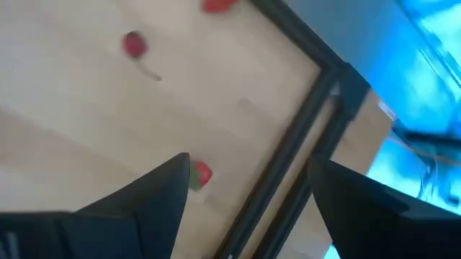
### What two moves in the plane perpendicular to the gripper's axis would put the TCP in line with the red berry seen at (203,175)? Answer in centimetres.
To line the gripper up with the red berry seen at (203,175) in its own frame, it should move 4.1 centimetres to the left and 9.0 centimetres down.

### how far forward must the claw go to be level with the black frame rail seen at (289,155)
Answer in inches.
Still 6.9 inches.

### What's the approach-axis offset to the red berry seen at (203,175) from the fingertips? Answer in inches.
Estimated 5.4 inches.

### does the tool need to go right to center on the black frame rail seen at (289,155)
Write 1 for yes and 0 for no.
1

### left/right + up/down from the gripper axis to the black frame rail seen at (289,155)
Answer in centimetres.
It's 6.6 centimetres to the right and 8.4 centimetres down.

